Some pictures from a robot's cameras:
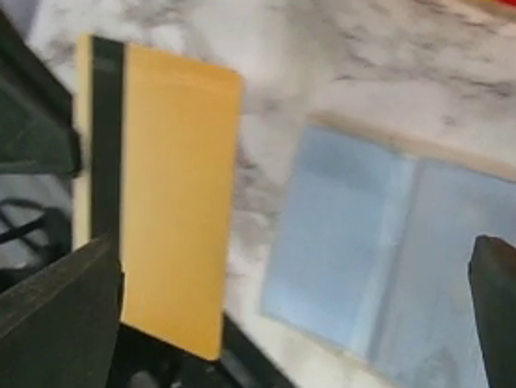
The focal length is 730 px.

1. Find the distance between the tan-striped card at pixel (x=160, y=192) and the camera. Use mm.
200 mm, roughly.
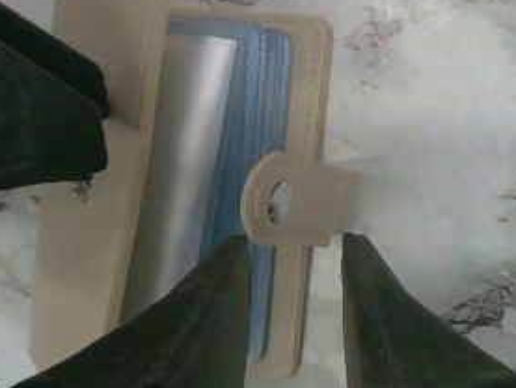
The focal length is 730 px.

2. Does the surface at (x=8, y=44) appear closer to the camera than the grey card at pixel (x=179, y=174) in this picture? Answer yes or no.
yes
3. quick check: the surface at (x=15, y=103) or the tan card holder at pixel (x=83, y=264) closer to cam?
I'd say the surface at (x=15, y=103).
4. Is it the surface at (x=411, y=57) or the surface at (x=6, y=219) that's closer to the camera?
It's the surface at (x=411, y=57).
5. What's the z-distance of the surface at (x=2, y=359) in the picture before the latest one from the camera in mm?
Close to 98 mm.
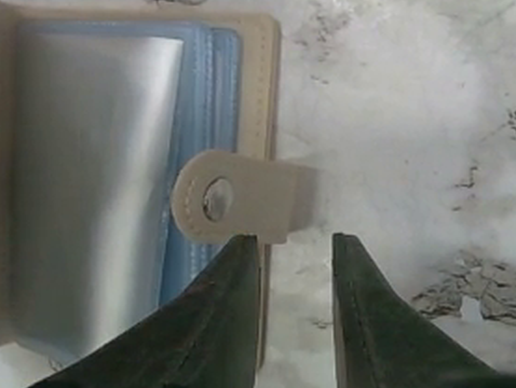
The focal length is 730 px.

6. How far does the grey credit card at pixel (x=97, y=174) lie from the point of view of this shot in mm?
Depth: 206 mm.
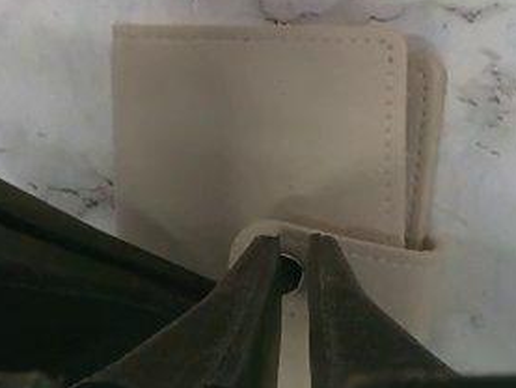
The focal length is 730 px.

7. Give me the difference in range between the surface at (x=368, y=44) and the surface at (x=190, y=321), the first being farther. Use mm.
The surface at (x=368, y=44) sits 51 mm further back.
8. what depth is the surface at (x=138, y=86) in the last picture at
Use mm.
I'd say 177 mm.
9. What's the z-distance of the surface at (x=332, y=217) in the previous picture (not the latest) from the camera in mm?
203 mm or so.
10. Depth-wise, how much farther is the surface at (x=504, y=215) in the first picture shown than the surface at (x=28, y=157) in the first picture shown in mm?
Depth difference is 56 mm.
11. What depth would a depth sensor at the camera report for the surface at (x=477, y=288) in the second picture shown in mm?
The camera is 194 mm from the surface at (x=477, y=288) in the second picture shown.
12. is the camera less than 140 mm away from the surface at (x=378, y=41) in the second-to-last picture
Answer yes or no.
no
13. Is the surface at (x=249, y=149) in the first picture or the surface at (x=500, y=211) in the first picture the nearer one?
The surface at (x=500, y=211) in the first picture is nearer the lens.
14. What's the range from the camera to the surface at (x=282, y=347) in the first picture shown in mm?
371 mm or so.
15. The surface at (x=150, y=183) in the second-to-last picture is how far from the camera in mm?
It's about 205 mm away.
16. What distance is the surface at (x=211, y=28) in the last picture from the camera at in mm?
Approximately 166 mm.
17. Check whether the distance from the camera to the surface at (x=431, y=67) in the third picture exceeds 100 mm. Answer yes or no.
yes
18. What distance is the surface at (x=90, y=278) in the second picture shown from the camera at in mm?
I'd say 182 mm.
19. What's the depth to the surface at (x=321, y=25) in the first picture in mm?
It's 365 mm away.
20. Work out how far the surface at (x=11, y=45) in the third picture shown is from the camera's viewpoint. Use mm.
219 mm.
